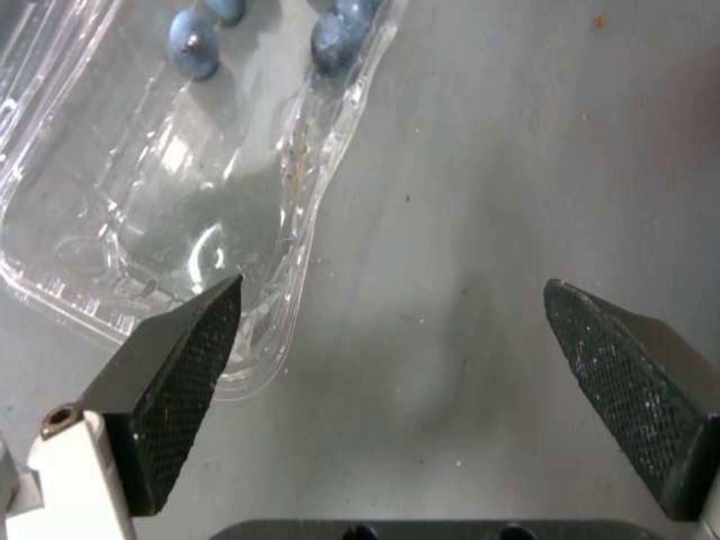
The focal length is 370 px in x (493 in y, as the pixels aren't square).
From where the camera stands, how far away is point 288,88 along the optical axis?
17.3 centimetres

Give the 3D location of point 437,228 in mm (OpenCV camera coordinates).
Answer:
(34, -15, 164)

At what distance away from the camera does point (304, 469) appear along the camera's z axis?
0.136 metres

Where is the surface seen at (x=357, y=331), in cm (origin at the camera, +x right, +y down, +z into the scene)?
(-0.2, 1.8, 15.0)

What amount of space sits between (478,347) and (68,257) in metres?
0.171

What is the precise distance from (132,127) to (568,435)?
0.700ft

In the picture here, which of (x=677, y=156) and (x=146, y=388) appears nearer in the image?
(x=146, y=388)

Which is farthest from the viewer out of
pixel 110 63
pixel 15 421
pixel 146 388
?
pixel 110 63

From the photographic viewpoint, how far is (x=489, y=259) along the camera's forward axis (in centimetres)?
16.3

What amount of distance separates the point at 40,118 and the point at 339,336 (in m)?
0.151

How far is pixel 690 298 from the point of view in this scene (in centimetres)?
17.1

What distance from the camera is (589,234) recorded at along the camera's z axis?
172mm

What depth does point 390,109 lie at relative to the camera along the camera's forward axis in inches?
6.92

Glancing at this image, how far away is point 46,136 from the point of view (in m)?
0.156

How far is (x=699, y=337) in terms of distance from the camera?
0.544 ft

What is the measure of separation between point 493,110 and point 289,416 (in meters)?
0.146

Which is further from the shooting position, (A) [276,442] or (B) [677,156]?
(B) [677,156]

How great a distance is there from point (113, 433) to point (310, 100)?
5.38 inches

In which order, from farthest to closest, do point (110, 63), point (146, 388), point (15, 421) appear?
1. point (110, 63)
2. point (15, 421)
3. point (146, 388)

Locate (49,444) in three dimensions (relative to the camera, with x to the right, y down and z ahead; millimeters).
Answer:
(-53, 22, 61)

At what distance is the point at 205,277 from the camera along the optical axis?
0.148m

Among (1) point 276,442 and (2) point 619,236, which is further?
(2) point 619,236

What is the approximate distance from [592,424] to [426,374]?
73 mm
